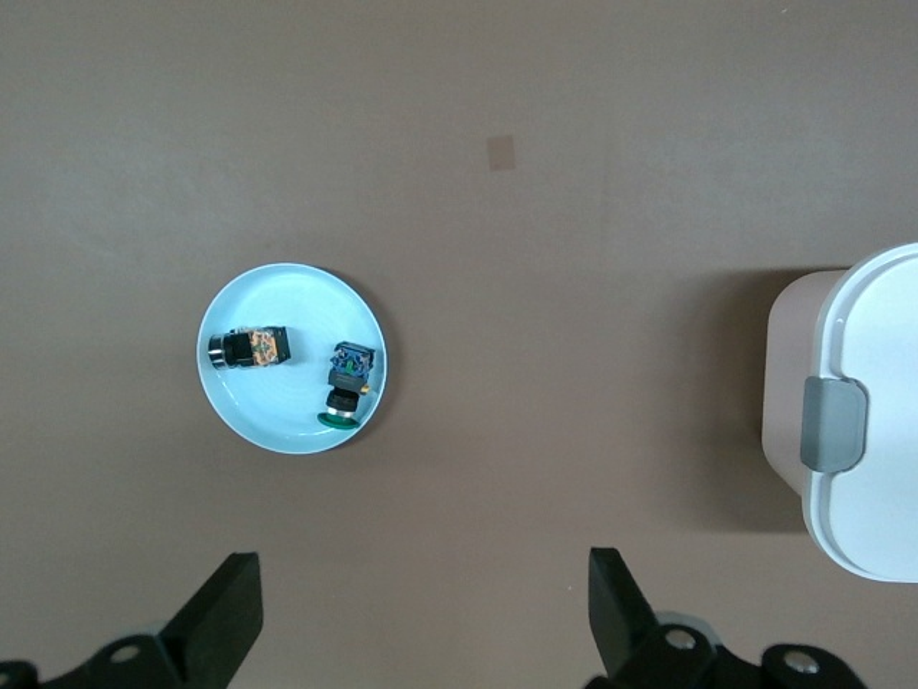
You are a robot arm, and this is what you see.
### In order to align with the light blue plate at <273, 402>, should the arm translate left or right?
Left

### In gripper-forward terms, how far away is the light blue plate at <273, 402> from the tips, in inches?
15.3 in

